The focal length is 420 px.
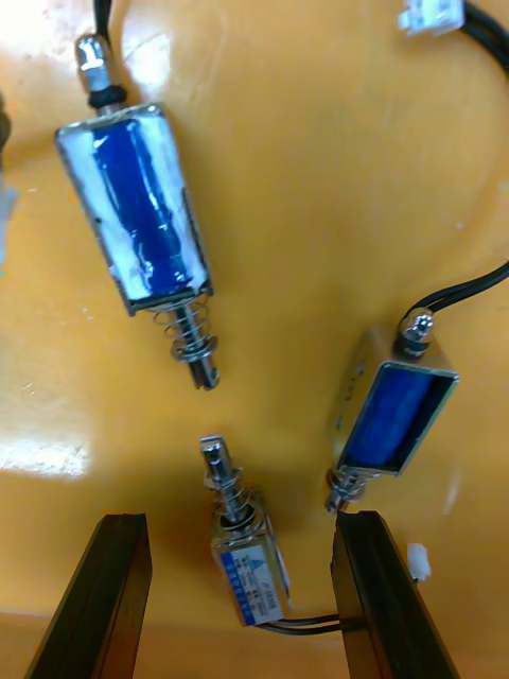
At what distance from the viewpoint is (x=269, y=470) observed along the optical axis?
0.103 meters

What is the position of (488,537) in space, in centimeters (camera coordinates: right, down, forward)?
(7.0, 6.0, 11.9)

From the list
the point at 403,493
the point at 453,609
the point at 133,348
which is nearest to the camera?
the point at 133,348

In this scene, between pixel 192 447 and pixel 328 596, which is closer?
pixel 192 447

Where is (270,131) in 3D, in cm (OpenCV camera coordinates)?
(0.5, -3.5, 7.3)

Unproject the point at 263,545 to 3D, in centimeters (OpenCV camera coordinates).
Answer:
(0.4, 4.9, 9.4)

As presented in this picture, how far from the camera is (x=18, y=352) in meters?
0.086

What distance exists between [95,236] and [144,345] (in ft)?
0.095

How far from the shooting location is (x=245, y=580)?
0.098m

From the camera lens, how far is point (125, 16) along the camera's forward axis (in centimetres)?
6.4

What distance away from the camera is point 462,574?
0.125 metres

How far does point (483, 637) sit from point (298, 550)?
8.1cm

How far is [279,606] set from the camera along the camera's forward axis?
102 mm

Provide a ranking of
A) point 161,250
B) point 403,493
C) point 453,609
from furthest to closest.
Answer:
1. point 453,609
2. point 403,493
3. point 161,250

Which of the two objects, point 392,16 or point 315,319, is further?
point 315,319

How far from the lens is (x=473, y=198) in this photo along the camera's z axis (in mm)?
80

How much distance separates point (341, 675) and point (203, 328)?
4.89 inches

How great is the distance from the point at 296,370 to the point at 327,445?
0.023 m

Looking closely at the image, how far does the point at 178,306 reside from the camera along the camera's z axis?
2.82 inches

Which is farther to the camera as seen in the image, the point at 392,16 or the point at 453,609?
the point at 453,609

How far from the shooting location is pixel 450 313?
89 mm

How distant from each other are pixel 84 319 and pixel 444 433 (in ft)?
0.290
